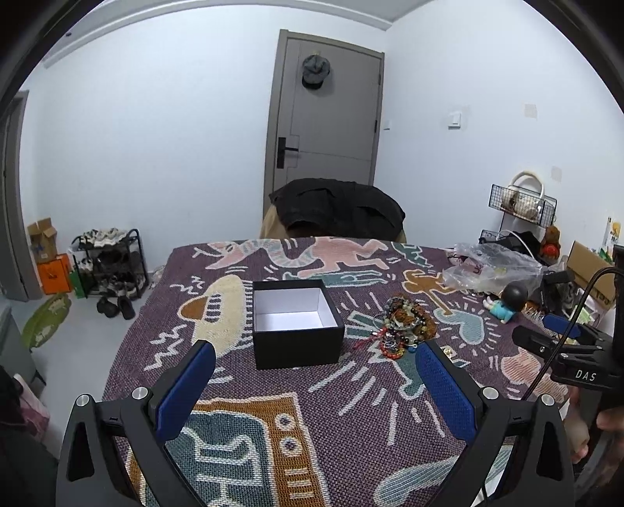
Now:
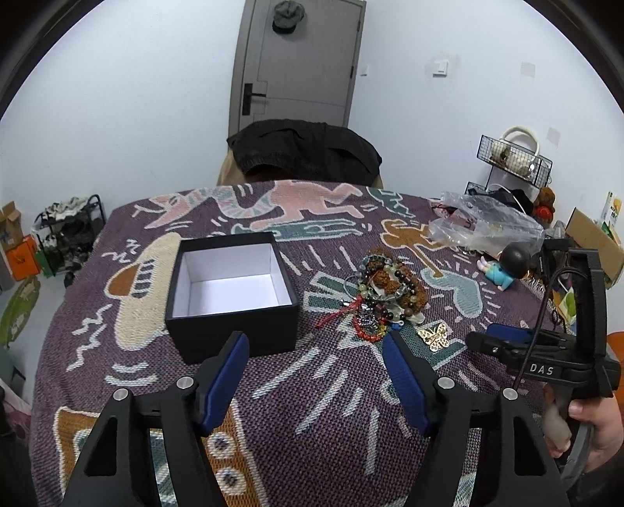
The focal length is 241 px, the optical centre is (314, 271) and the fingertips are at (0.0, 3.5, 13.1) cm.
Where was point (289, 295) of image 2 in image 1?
[337, 322]
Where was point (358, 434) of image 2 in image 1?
[382, 417]
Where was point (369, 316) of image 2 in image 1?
[391, 342]
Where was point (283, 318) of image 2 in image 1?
[333, 338]
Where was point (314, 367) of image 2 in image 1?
[352, 373]
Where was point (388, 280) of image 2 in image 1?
[405, 316]
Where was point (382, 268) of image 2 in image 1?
[401, 306]
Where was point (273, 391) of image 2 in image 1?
[323, 388]
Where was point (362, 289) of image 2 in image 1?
[386, 322]
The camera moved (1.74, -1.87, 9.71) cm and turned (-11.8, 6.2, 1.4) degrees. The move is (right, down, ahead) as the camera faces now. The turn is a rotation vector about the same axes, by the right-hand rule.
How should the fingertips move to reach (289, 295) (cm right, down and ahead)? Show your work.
Match in image 1: (337, 322)
Lens distortion: small
Corrected for the turn = (337, 322) rotated by (11.8, -6.2, -1.4) degrees = (311, 271)
Disparity in y = 271 - 295 = -24 px
Pixels from centre = 271 - 271 = 0 px
Depth = (focal length * move down - pixels from centre * move ahead) / disparity = (241 * (-1.87) - 0 * 9.71) / (-24) = (-450.67 - 0) / (-24) = -450.67 / (-24) = 18.8 cm
Right of the camera = (x - centre x) * depth / focal length = (289 - 314) * 18.8 / 241 = -2.0 cm
Down from the camera = (y - centre y) * depth / focal length = (295 - 271) * 18.8 / 241 = 1.9 cm
From the fingertips = (right, down, depth) - fingertips = (-2.0, 1.9, 18.8) - (0.0, 3.5, 13.1) = (-2.0, -1.6, 5.7) cm
If I closed now, would that point be between the fingertips? no
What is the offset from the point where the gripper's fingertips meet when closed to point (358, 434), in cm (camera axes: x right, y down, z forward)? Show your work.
Match in image 1: (382, 417)
Lens distortion: significant, but it mostly cancels in the depth
Corrected for the turn = (382, 417) rotated by (11.8, -6.2, -1.4) degrees = (352, 352)
Disparity in y = 352 - 434 = -82 px
Pixels from centre = 352 - 271 = 81 px
Depth = (focal length * move down - pixels from centre * move ahead) / disparity = (241 * (-1.87) - 81 * 9.71) / (-82) = (-450.67 - 786.51) / (-82) = -1237.18 / (-82) = 15.1 cm
Right of the camera: about 3.4 cm
Down from the camera: about 12.4 cm
From the fingertips = (right, down, depth) - fingertips = (3.4, 12.4, 15.1) - (0.0, 3.5, 13.1) = (3.4, 8.9, 2.0) cm
If I closed now, would that point be between the fingertips? no
